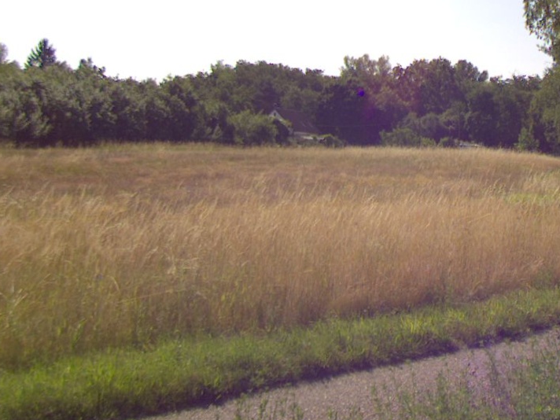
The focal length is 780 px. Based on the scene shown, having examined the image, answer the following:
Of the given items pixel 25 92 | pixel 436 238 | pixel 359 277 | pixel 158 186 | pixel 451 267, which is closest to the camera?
pixel 359 277

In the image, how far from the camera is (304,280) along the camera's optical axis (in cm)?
723

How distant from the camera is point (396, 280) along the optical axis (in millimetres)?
7855

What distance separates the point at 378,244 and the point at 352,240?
560 millimetres

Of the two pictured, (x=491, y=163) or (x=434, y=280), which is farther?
(x=491, y=163)

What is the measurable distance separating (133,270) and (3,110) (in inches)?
2234

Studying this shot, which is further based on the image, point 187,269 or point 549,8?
point 549,8

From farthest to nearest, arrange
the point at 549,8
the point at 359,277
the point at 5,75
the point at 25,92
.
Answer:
the point at 5,75, the point at 25,92, the point at 549,8, the point at 359,277

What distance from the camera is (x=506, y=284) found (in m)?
8.39

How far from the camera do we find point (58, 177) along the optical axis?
90.9 ft

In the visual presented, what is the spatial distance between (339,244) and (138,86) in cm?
7595

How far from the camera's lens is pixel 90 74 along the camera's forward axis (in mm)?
80041

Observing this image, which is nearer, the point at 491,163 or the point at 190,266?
the point at 190,266

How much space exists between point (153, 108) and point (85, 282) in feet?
231

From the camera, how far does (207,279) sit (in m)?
7.27

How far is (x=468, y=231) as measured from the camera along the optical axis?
9265 mm

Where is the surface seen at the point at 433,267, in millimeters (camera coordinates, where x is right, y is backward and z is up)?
(1577, -7890, -564)

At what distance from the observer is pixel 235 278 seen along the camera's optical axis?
7256 mm

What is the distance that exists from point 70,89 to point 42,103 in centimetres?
321

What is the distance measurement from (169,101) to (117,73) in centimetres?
702

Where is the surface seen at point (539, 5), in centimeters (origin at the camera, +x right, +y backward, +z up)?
(1465, -4214, 1106)

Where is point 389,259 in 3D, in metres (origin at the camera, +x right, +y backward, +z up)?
(1.19, -8.33, -0.51)

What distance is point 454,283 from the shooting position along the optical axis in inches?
315
